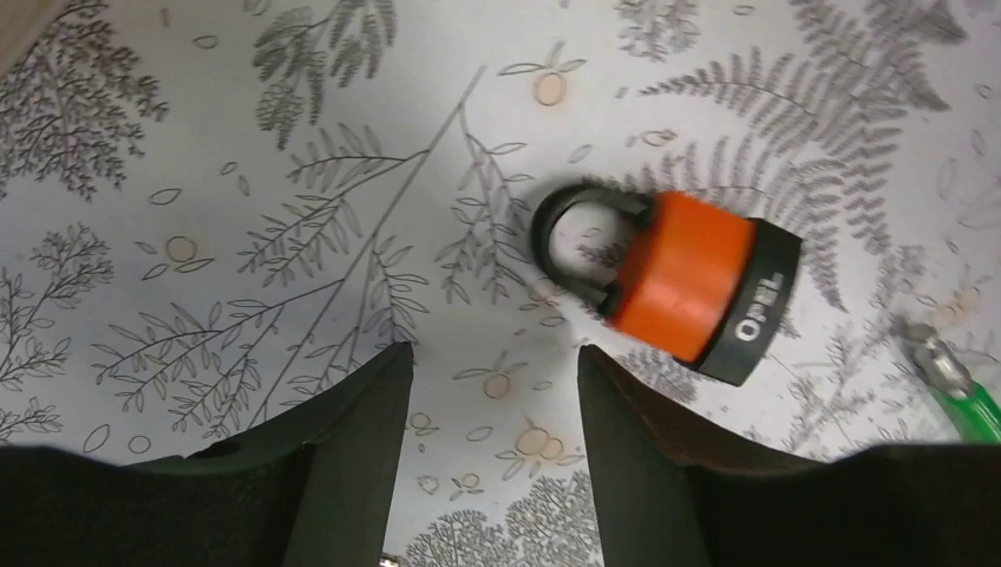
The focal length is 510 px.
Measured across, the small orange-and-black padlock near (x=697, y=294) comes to 41 millimetres.
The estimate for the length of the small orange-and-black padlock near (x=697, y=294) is 73 millimetres.
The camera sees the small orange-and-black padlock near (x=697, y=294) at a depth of 135 millimetres.
